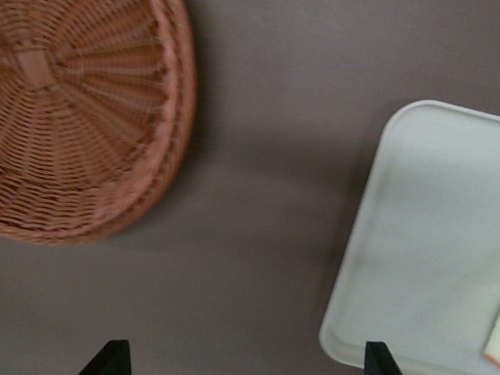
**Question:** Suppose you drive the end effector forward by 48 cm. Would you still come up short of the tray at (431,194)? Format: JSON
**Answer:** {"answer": false}

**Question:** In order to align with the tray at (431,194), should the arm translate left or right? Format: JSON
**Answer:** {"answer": "right"}

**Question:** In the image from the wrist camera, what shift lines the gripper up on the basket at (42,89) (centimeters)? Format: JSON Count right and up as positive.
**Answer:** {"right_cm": -19.1, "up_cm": 13.2}

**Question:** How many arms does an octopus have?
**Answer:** Eight arms

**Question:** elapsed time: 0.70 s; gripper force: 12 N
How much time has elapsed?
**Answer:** The elapsed time is 0.70 s.

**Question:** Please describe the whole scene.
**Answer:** The camera looks down on a plain grey-brown surface. A reddish-brown woven basket is partly in view at the upper left, and a pale tray with rounded corners is partly in view on the right, with a small pale item at the photo's edge. Two dark gripper tips show along the bottom.

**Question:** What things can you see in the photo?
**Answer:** A round woven basket, a pale tray with a partly visible object on it, and the dark tips of a gripper on a grey-brown surface.

